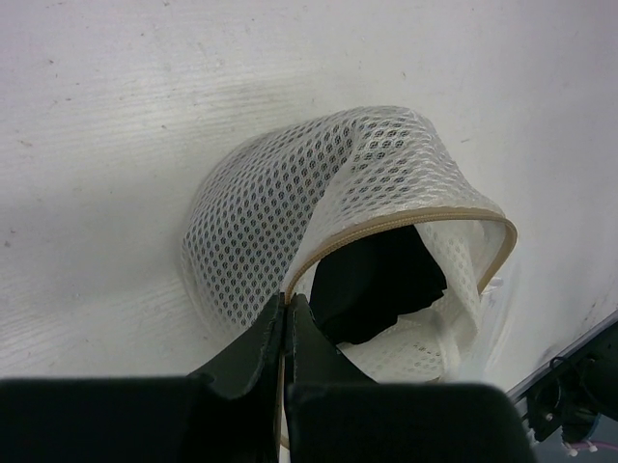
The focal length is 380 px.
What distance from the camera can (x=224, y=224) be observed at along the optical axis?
0.666ft

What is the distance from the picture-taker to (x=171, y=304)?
0.219 m

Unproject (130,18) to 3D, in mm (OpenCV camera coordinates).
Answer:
(-93, -109, 188)

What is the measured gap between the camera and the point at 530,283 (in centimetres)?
38.7

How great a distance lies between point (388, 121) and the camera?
16.8 centimetres

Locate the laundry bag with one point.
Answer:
(320,206)

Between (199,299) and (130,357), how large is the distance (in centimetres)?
4.9

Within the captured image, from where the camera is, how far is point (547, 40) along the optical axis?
34.1 centimetres

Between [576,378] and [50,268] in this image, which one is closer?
[50,268]

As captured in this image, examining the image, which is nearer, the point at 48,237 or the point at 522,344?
the point at 48,237

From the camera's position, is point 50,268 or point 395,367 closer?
point 50,268

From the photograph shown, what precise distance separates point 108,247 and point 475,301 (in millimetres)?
202

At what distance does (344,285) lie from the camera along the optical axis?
9.68 inches

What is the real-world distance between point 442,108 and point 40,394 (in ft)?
1.020

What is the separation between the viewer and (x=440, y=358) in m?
0.209

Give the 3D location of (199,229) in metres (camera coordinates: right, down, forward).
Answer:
(-0.064, -0.003, 0.208)

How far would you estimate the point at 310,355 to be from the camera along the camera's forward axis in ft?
0.279
